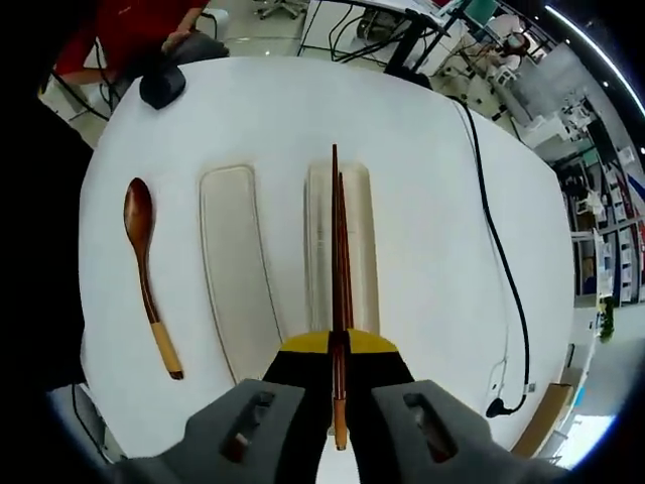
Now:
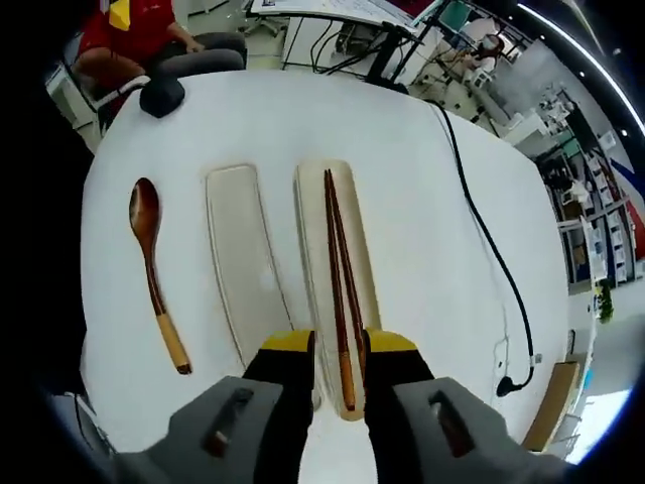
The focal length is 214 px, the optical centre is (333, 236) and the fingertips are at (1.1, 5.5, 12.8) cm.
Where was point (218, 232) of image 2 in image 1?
[210, 237]
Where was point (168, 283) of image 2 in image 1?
[161, 289]
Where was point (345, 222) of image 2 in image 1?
[354, 228]
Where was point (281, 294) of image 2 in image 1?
[271, 303]
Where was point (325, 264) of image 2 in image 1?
[327, 271]
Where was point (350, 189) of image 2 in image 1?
[364, 193]
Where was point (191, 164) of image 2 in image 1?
[188, 162]
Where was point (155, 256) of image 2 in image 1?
[149, 261]
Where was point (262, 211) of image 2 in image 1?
[257, 217]
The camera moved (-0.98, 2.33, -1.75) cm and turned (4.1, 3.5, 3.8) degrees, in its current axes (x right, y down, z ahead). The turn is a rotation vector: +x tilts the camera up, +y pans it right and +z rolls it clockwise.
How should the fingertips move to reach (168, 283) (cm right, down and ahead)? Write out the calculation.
In image 1: (161, 289)
Lens distortion: too large to triangulate
Estimated depth: about 14.1 cm
Right of the camera: about -14.4 cm
Down from the camera: about 4.1 cm
From the fingertips = (right, down, depth) - fingertips = (-14.4, 4.1, 14.1) - (1.1, 5.5, 12.8) = (-15.5, -1.4, 1.3) cm
Would closing now pinch that exact spot? no
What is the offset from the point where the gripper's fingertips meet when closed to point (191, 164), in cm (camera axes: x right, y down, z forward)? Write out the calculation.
In image 1: (188, 162)
Lens distortion: too large to triangulate
Estimated depth: about 17.7 cm
Right of the camera: about -14.7 cm
Down from the camera: about -7.4 cm
From the fingertips = (right, down, depth) - fingertips = (-14.7, -7.4, 17.7) - (1.1, 5.5, 12.8) = (-15.8, -12.9, 4.9) cm
Would closing now pinch that exact spot? no
